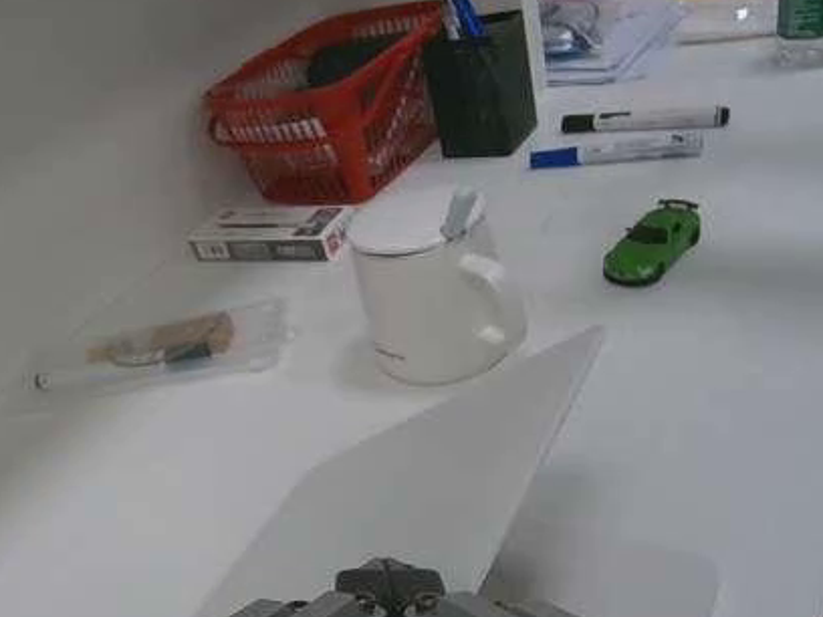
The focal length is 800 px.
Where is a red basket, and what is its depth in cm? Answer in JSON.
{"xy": [323, 146], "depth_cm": 70.3}
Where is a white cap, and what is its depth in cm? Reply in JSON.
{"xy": [404, 222], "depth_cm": 46.4}
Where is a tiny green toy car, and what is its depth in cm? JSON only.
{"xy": [668, 228], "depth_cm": 52.1}
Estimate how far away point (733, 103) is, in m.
0.698
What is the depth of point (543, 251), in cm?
58.7
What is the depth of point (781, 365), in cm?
42.6
